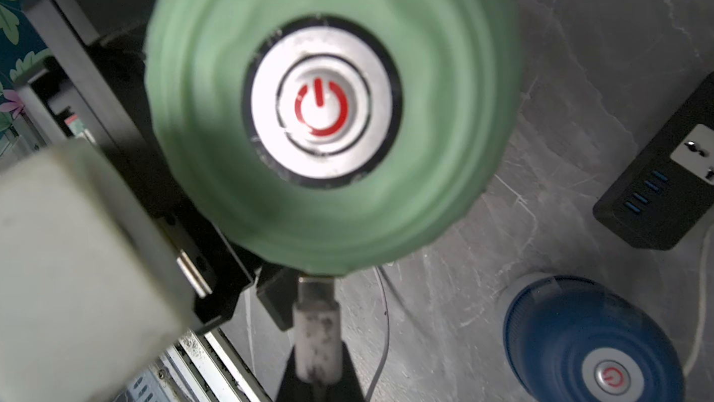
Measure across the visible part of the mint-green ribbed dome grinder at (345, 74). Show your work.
Actual span ≈ 7.5 cm
Endpoints: (146, 74), (520, 74)
Span in pixels = 520 - 146 = 374 px
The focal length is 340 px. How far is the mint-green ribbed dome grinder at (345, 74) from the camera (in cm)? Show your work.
Distance = focal length · actual span / span in pixels = 340 · 7.5 / 374 = 6.8 cm
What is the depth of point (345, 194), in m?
0.071
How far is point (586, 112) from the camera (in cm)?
31.7
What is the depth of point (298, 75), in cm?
6.4
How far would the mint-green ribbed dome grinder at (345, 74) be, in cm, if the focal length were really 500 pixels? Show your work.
Distance = focal length · actual span / span in pixels = 500 · 7.5 / 374 = 10.0 cm
